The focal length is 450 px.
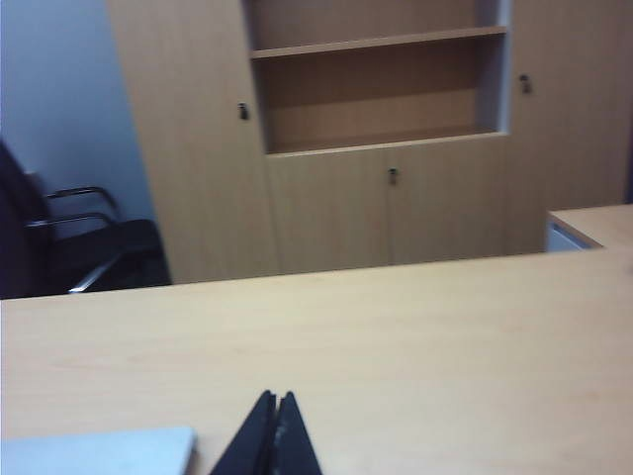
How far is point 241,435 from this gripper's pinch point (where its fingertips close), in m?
0.01

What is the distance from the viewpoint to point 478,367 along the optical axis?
0.51m

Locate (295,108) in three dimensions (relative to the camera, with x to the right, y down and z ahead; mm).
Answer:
(-135, -640, 2257)

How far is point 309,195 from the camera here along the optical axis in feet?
6.43

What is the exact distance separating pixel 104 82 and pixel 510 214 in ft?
6.75

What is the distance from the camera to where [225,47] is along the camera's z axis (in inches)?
69.08

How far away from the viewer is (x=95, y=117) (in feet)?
7.63

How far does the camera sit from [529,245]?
2042mm

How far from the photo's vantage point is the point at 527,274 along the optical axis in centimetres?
71.5

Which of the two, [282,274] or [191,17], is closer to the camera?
[191,17]

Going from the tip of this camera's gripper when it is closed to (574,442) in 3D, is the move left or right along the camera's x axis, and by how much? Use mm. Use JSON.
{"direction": "right", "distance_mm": 233}

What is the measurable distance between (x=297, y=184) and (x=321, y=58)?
683 millimetres

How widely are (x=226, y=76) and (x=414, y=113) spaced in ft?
3.21

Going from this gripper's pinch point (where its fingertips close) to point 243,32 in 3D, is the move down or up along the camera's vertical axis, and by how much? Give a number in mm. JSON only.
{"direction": "up", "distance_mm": 820}

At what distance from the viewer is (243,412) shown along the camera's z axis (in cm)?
47.6

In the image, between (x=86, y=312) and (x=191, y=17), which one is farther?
(x=191, y=17)

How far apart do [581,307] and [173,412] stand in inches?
20.98

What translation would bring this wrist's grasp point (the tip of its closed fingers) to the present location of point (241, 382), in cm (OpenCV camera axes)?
(-8.4, 13.3, 42.7)

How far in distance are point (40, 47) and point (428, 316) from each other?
2.43m

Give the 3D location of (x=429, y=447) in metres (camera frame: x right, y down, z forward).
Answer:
(0.098, 0.192, 0.411)

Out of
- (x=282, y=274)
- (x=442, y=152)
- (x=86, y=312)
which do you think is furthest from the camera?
(x=282, y=274)

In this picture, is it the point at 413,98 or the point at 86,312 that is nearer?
the point at 86,312

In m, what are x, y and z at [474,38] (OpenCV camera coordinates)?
(0.677, -0.881, 2.013)

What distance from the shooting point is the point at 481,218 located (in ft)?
6.55

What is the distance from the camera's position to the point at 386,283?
0.73 metres

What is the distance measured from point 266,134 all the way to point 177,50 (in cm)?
48.5

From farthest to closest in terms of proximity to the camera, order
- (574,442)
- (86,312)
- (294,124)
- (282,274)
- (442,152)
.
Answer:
1. (294,124)
2. (282,274)
3. (442,152)
4. (86,312)
5. (574,442)
